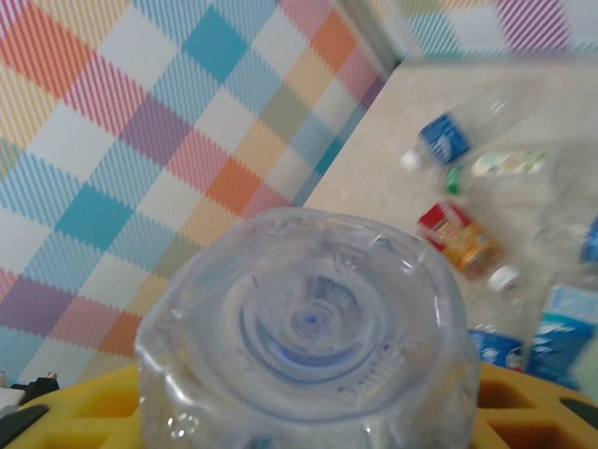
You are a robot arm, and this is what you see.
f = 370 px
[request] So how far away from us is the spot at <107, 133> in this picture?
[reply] It's roughly 56.4 cm from the lens.
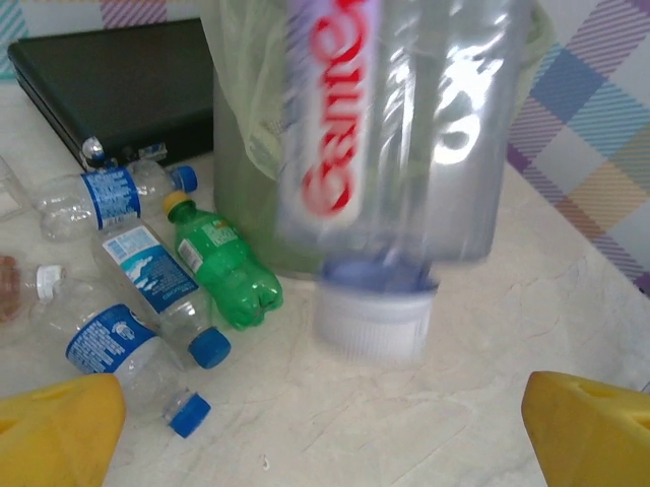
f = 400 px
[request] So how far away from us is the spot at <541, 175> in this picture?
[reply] It's roughly 73.8 cm from the lens.
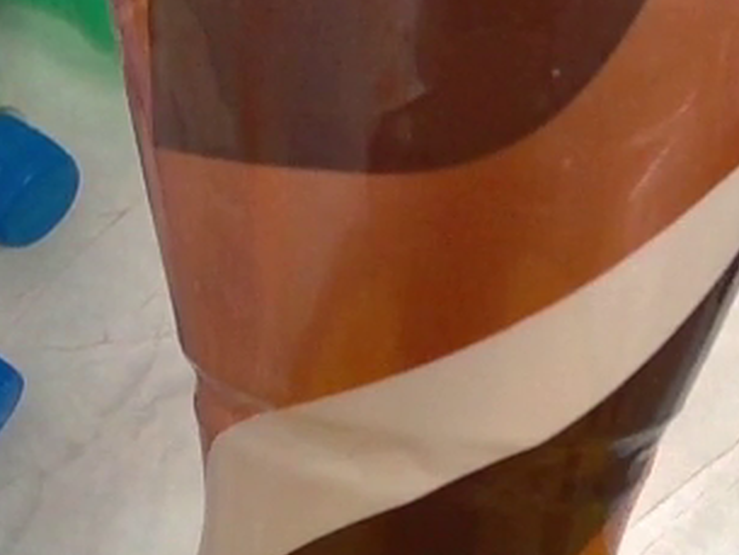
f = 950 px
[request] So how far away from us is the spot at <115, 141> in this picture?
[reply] It's roughly 29.0 cm from the lens.
